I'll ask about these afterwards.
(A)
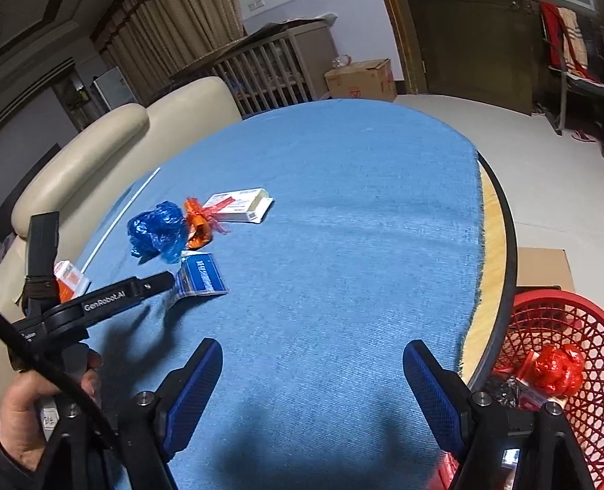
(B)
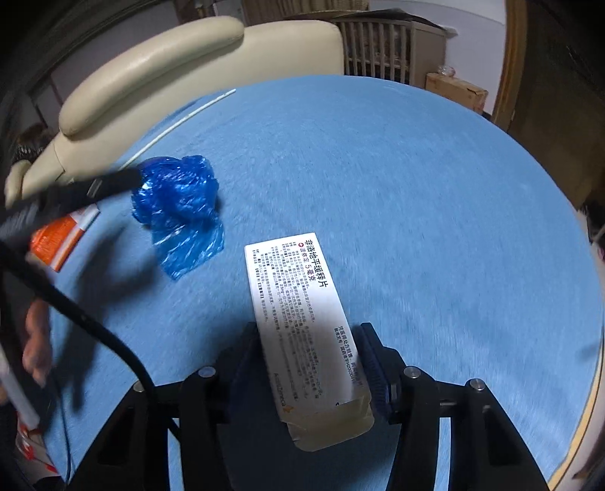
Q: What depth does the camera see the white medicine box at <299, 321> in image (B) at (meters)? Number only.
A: 0.11
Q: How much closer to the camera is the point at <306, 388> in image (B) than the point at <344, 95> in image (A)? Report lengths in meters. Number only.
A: 1.88
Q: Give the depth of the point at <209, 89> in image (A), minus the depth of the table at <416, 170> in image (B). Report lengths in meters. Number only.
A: 0.67
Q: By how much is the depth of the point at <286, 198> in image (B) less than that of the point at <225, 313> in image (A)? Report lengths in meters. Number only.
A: 0.08
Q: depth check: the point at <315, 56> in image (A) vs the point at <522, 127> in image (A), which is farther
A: point at <315, 56> in image (A)
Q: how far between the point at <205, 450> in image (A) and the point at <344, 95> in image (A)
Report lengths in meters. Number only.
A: 2.30
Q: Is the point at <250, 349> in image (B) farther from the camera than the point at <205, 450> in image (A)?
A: no
